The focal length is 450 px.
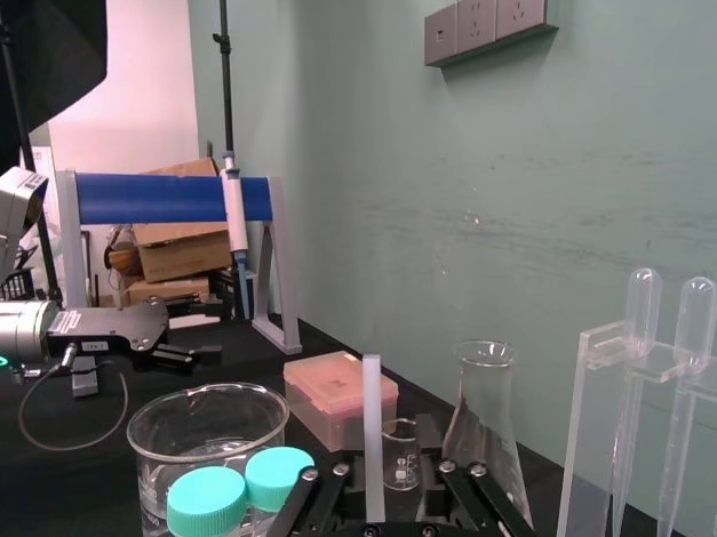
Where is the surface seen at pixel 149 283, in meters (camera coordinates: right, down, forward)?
(-0.851, 0.063, 1.832)

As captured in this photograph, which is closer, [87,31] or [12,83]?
[12,83]

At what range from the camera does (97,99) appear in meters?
2.28

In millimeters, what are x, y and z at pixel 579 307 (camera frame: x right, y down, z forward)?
(337, 60, 680)

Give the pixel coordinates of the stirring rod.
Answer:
(372, 427)

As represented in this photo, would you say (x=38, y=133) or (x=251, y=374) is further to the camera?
(x=38, y=133)

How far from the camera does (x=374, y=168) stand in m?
1.11

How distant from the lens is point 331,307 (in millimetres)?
1373

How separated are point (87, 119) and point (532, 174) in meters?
2.34

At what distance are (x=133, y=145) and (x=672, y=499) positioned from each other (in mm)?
2671

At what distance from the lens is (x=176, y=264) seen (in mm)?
1861

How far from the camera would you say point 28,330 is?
1.258 feet

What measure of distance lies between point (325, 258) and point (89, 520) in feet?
3.47

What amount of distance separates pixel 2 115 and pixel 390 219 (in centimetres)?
98.7

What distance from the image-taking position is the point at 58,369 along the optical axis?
1.275 feet

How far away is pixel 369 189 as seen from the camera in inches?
44.71

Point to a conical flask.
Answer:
(486, 419)

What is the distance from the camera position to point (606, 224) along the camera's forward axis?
2.079 feet
